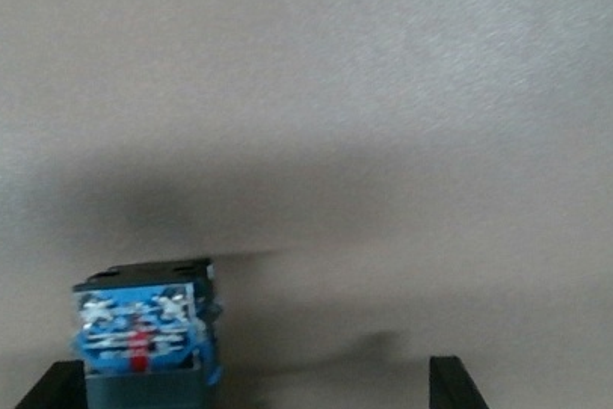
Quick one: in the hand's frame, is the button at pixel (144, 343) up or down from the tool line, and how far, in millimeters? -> 10 up
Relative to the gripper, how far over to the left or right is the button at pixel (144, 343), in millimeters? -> 30 left
